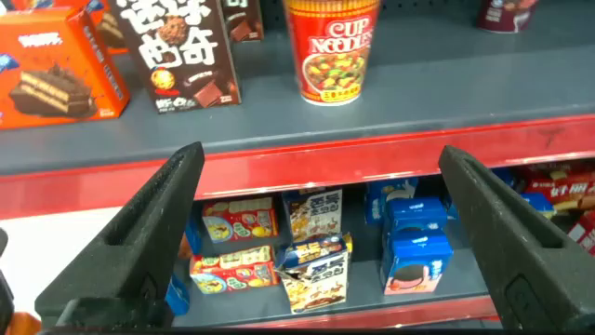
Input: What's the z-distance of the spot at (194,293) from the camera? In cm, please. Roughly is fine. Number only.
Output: 61
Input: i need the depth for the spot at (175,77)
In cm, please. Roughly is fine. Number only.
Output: 30
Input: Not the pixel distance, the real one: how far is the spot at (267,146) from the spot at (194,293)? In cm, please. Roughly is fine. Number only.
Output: 45
